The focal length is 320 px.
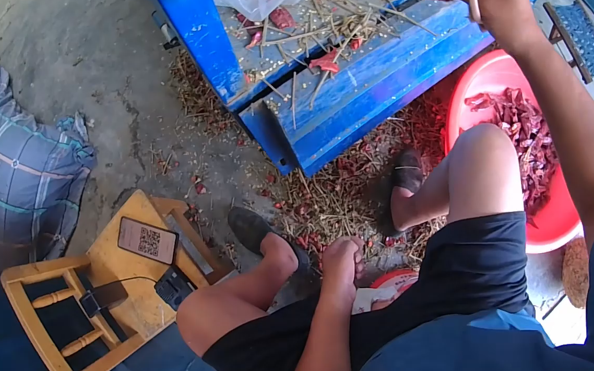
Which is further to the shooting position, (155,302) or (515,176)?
(155,302)

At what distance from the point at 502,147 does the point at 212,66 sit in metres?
0.471

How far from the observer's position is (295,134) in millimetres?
493

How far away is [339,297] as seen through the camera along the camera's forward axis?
48.2 centimetres

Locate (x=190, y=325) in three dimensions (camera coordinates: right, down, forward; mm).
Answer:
(-188, 232, 484)

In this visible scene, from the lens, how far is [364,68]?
0.451 metres

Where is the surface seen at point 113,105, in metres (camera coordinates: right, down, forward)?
(-0.701, -0.291, 1.035)

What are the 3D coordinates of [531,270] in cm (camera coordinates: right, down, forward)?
(88.5, 33.7, 95.7)

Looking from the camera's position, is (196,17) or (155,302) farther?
(155,302)

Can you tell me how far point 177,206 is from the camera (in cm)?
88.9

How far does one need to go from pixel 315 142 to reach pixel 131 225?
1.529 feet

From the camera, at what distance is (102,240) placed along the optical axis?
68.8 cm

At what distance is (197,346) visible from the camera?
18.20 inches

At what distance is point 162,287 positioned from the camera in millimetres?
624

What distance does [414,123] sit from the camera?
972 millimetres

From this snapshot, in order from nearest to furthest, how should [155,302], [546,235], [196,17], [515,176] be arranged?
[196,17] → [515,176] → [155,302] → [546,235]

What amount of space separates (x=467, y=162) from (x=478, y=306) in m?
0.247

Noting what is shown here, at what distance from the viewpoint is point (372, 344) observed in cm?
45.1

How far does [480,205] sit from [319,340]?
34.0 centimetres

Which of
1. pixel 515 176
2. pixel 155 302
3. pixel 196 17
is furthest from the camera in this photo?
pixel 155 302

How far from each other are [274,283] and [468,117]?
0.823m

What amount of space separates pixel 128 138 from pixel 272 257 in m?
0.676
